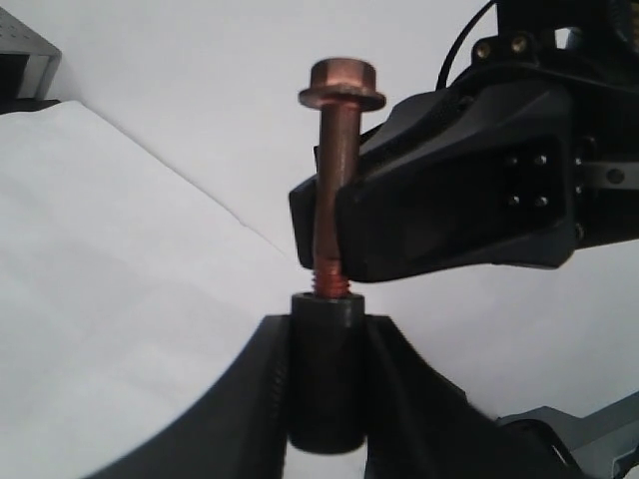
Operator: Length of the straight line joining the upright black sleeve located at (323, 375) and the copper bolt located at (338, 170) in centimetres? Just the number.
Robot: 4.6
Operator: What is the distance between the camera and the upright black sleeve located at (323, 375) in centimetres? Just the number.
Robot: 10.3
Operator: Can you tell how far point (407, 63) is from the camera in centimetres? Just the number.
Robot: 60.4
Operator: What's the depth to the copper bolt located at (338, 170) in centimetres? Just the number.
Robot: 11.6
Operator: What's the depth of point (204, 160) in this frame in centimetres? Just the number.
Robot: 70.6
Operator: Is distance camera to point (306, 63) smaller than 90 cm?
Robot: Yes
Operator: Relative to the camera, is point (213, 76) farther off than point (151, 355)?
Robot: Yes
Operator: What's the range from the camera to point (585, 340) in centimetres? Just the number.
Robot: 65.5
